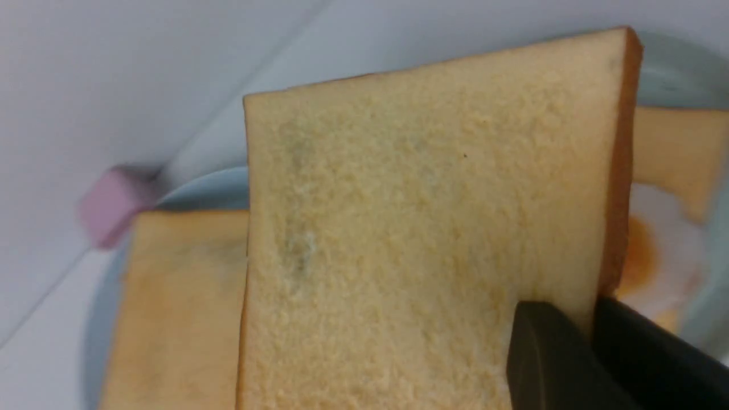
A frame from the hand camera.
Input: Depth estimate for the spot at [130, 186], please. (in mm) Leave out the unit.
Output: 322
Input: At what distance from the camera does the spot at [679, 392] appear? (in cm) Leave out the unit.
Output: 8.5
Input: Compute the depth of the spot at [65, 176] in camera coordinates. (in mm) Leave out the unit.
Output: 311
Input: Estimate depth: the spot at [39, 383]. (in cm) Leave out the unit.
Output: 34.4
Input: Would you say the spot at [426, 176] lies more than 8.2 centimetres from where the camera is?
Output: Yep
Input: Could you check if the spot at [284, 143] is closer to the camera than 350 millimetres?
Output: Yep
